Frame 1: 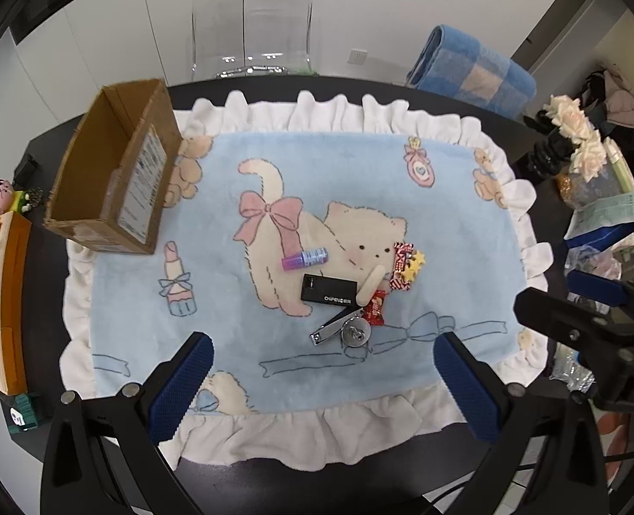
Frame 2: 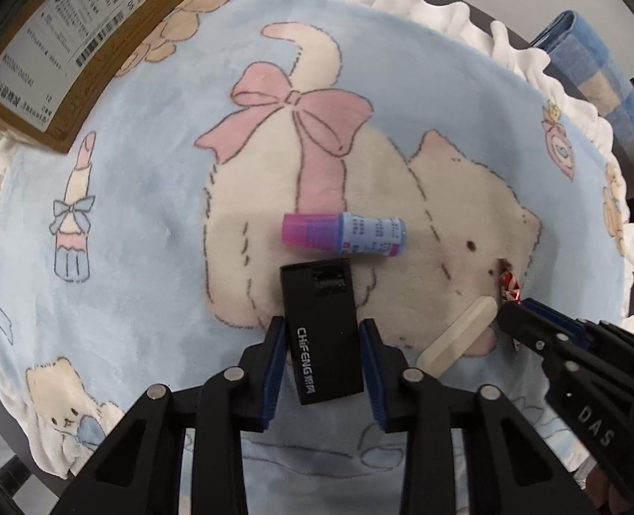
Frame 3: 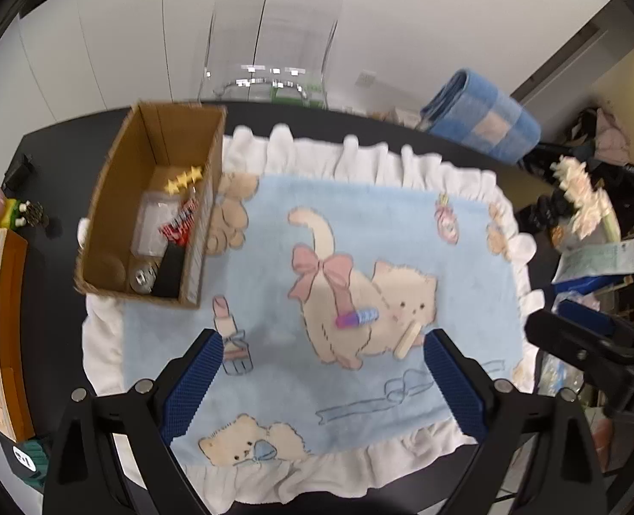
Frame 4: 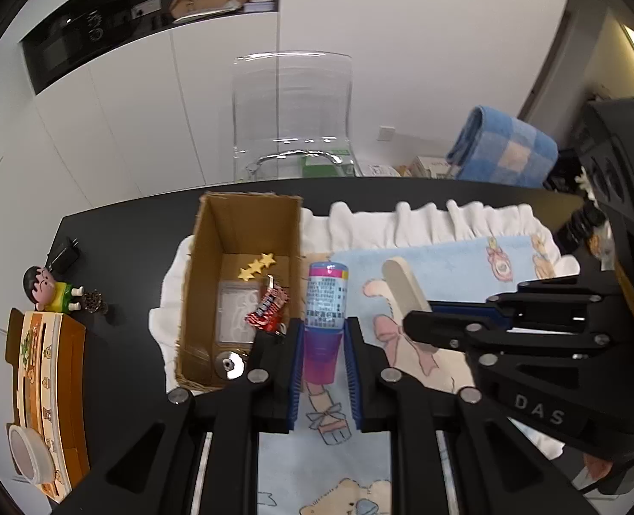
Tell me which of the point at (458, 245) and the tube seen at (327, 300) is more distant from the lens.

the point at (458, 245)

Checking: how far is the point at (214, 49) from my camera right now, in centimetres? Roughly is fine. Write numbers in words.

seventy-three centimetres

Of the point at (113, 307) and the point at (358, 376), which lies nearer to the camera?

the point at (358, 376)

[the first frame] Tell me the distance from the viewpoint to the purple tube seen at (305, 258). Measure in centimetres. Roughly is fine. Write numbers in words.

thirty-one centimetres

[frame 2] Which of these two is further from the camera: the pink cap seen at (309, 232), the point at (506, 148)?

the point at (506, 148)

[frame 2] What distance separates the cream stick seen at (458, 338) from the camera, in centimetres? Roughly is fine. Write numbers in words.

twelve centimetres

